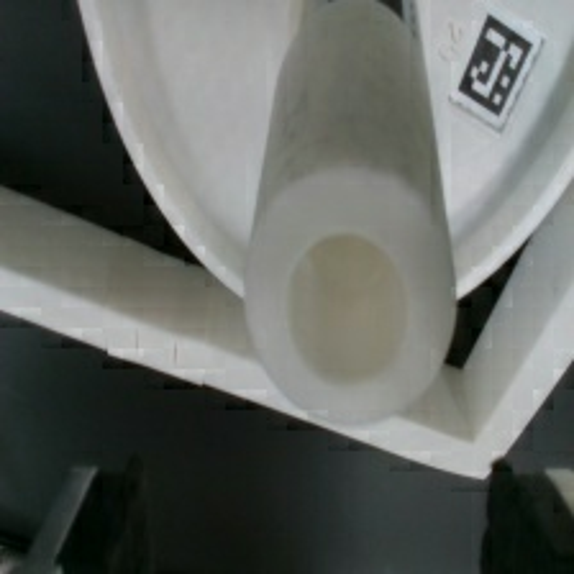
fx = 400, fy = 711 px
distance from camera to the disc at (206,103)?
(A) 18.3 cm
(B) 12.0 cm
A
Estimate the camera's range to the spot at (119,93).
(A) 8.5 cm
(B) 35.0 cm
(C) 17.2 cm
C
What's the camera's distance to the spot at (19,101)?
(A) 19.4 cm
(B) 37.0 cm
A
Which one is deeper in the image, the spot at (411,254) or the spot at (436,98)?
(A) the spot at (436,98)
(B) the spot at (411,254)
A
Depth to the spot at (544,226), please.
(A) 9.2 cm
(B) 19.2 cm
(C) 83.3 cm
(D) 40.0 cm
B
